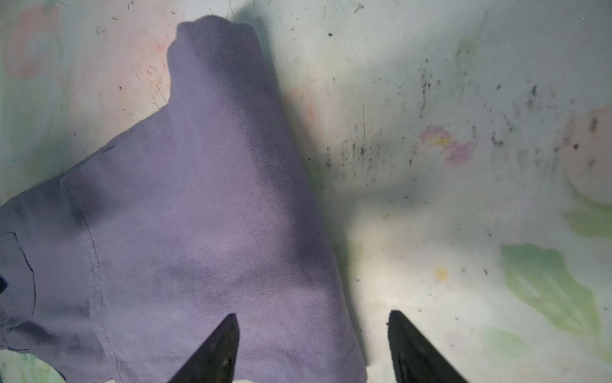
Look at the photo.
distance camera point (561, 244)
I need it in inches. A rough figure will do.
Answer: 4 inches
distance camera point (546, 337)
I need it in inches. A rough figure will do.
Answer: 4 inches
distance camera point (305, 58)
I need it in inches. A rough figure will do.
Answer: 6 inches
